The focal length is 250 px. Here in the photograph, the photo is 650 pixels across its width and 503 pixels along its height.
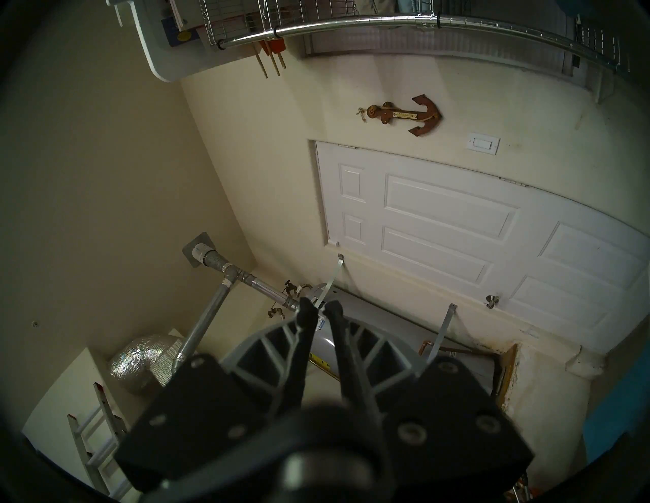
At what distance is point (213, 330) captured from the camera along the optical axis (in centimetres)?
243.8

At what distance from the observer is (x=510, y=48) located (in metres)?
0.60

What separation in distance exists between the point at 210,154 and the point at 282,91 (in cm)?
112.2

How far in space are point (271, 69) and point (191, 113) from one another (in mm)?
1014

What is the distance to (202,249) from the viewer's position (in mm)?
2241

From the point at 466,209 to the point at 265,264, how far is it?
7.353 feet

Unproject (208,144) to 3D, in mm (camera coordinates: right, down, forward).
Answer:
(-967, -875, 1969)

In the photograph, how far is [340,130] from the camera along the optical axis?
3.897ft

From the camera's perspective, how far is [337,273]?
2.07 metres

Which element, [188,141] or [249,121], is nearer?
[249,121]

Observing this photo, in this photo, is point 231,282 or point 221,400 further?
point 231,282

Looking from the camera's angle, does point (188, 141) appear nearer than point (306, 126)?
No

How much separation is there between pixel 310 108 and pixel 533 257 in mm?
1306

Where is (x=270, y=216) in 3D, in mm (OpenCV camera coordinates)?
(-456, -281, 2121)

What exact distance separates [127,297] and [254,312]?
3.858ft

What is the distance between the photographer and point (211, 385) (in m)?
0.07

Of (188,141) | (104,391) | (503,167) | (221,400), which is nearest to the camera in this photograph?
(221,400)

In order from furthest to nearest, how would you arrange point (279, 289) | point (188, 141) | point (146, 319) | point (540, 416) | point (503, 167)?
point (279, 289) → point (146, 319) → point (188, 141) → point (540, 416) → point (503, 167)

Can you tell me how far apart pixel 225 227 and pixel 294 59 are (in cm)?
178.7

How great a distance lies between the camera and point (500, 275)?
1.22 meters

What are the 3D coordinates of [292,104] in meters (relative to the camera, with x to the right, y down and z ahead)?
(-0.162, -0.758, 1.242)

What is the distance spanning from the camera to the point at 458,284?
1431 mm

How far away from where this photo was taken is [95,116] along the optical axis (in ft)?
4.04
